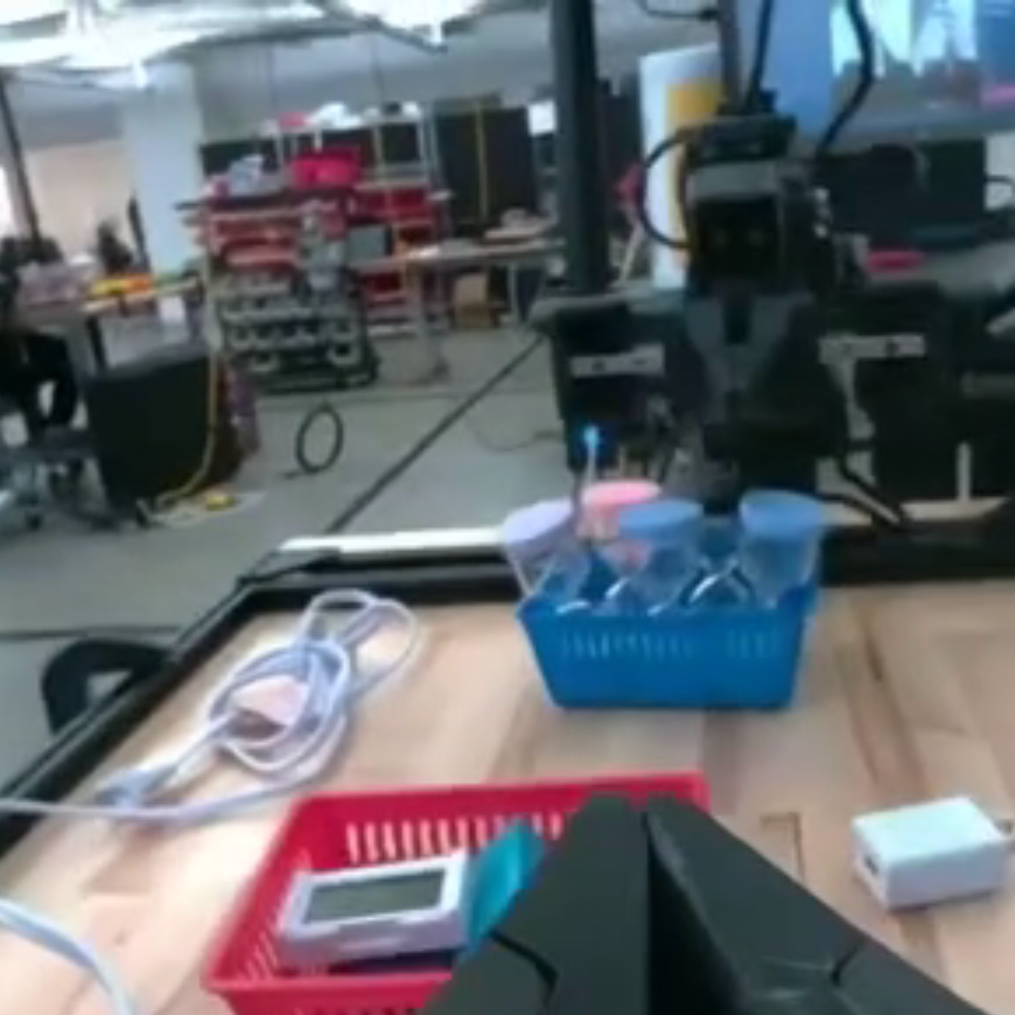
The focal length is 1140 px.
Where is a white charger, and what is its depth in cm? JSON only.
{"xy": [936, 852], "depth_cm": 41.3}
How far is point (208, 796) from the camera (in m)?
0.56
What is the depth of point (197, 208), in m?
4.81
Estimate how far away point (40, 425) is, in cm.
432.0
